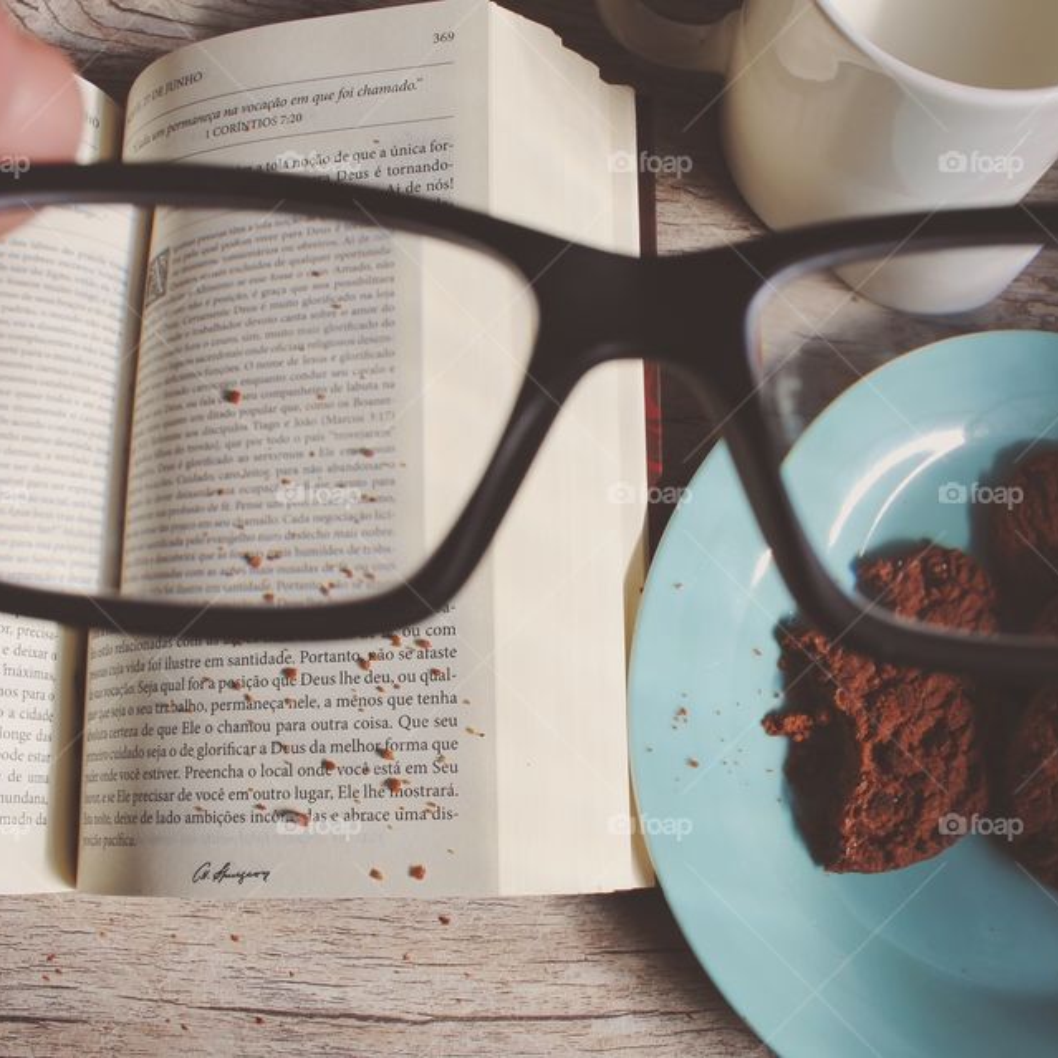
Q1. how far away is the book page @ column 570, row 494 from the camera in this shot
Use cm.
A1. That's 30.8 cm.

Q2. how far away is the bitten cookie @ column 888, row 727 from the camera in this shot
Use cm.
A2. That's 29.7 cm.

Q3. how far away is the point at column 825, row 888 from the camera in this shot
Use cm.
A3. That's 30.8 cm.

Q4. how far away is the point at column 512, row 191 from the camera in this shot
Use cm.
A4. That's 30.6 cm.

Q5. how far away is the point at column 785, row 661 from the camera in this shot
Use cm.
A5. That's 30.9 cm.

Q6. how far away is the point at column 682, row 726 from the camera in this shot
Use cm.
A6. That's 30.3 cm.

